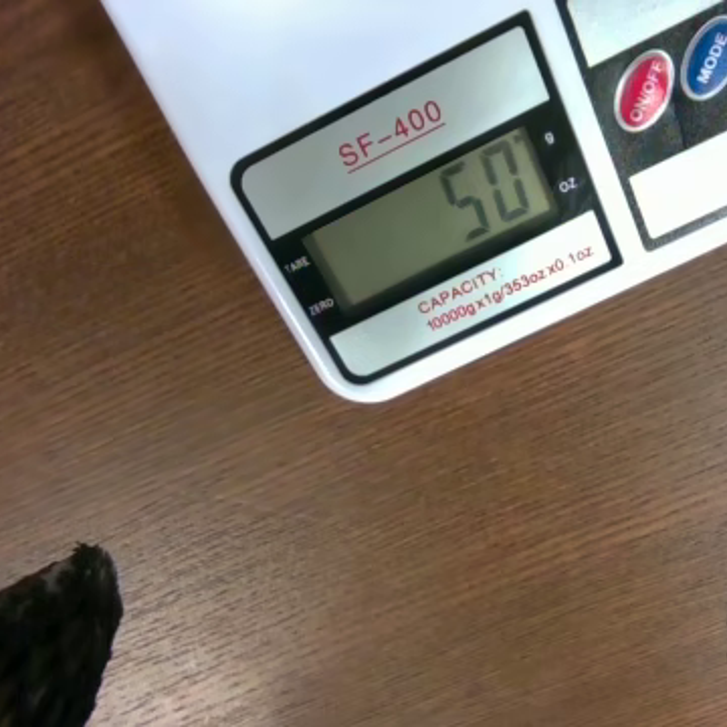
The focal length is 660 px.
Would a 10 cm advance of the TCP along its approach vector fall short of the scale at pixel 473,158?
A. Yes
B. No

B

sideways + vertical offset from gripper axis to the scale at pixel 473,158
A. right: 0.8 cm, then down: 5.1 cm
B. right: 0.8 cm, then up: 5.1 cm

B

